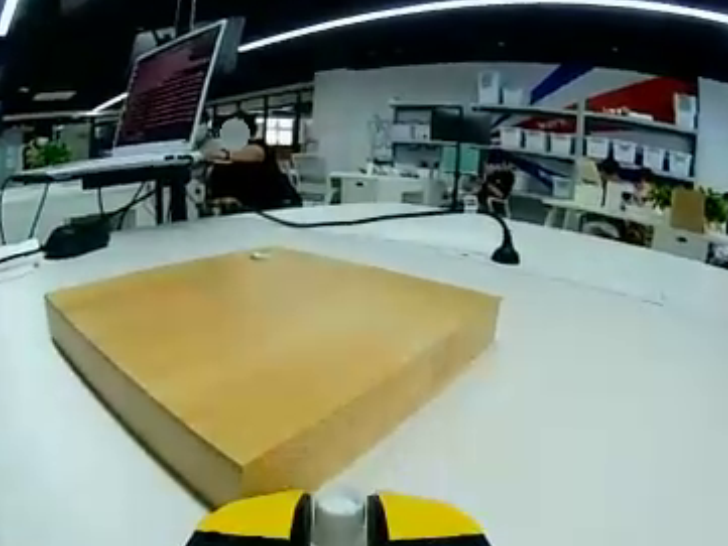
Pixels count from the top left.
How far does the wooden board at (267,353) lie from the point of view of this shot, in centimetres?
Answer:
Close to 16.9 centimetres.
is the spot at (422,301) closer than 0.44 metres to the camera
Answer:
Yes.
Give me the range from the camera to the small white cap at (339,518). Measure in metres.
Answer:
The small white cap at (339,518) sits about 0.103 metres away.
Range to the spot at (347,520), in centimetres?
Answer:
It's 10.3 centimetres away.
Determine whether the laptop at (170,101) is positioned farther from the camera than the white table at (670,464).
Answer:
Yes.
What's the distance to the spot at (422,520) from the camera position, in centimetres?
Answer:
Looks like 8.4 centimetres.
